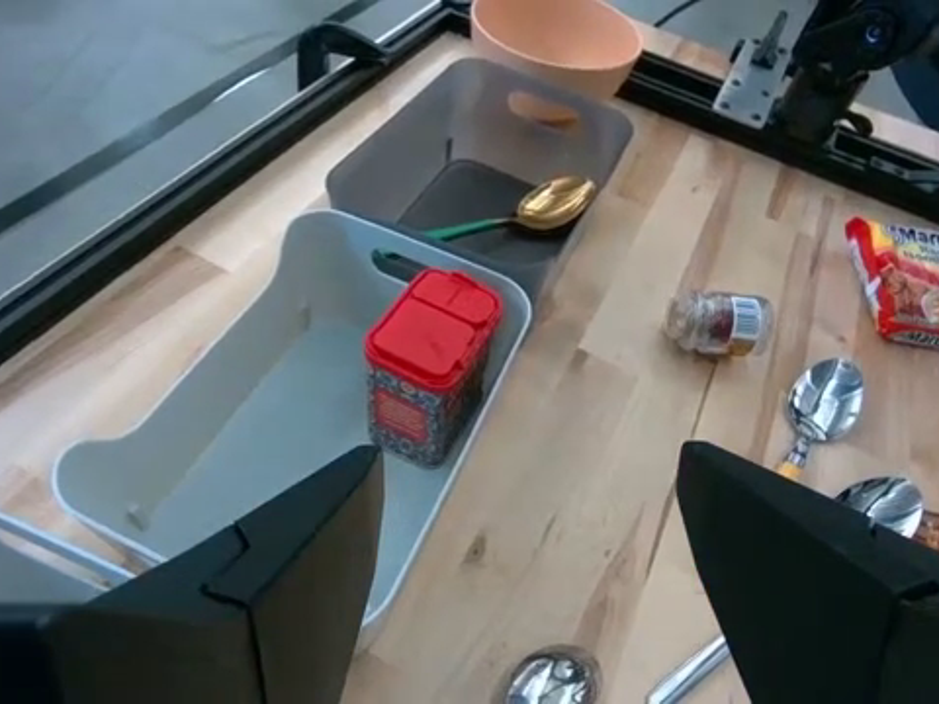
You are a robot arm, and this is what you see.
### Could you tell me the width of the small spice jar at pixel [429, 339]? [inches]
2.3 in.

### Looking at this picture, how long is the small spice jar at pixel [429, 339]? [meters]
0.100 m.

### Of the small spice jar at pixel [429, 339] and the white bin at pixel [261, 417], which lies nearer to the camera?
The small spice jar.

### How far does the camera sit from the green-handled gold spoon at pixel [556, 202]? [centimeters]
46.6 cm.

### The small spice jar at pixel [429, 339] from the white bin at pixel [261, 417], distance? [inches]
4.7 in.

